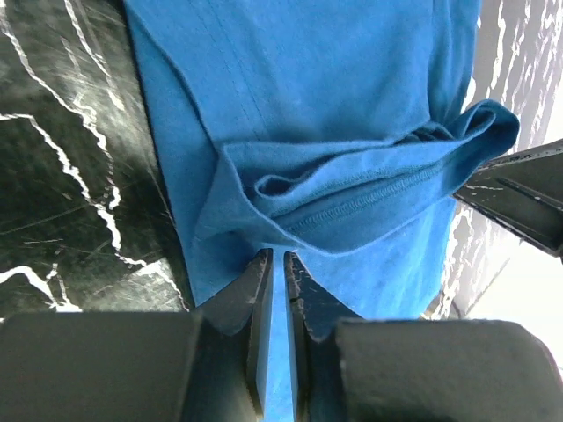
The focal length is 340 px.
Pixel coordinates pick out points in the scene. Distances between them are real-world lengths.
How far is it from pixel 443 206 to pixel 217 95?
0.199m

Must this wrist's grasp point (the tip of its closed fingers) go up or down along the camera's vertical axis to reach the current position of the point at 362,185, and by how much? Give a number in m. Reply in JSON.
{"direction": "up", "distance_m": 0.033}

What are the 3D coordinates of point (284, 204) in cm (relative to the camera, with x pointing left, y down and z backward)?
(-0.1, -0.4, -14.2)

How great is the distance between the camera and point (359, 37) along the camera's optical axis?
156 millimetres

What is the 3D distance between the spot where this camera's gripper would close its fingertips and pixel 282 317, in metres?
0.044

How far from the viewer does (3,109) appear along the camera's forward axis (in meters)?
0.093

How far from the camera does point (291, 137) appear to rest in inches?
5.76

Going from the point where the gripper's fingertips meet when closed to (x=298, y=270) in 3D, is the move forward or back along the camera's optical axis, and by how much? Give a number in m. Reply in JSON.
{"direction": "back", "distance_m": 0.028}

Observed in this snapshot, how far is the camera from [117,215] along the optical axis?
123 mm

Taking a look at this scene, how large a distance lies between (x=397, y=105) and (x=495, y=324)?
0.501 ft

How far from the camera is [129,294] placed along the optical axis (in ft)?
0.447

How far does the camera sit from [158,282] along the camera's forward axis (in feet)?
0.470

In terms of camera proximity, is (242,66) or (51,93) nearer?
(51,93)

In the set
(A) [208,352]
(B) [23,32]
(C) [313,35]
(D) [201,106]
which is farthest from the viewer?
(C) [313,35]

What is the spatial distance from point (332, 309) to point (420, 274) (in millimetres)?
210

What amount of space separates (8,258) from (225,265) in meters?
0.073

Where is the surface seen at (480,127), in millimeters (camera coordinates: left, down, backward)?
(-113, -50, -194)

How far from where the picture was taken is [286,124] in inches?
5.64

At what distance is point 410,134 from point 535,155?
0.083 metres

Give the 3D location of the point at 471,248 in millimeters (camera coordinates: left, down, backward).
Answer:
(-226, 41, -409)

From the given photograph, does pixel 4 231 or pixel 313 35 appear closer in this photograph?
pixel 4 231

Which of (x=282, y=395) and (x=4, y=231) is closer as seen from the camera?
(x=4, y=231)

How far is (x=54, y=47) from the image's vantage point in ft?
0.313

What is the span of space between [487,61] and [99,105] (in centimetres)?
29.6

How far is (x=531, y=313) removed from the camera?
0.690 meters

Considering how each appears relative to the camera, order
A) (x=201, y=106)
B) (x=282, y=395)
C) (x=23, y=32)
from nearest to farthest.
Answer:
(x=23, y=32) < (x=201, y=106) < (x=282, y=395)

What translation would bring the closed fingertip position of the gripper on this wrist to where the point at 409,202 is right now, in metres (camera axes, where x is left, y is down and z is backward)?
(-0.073, -0.026, -0.042)
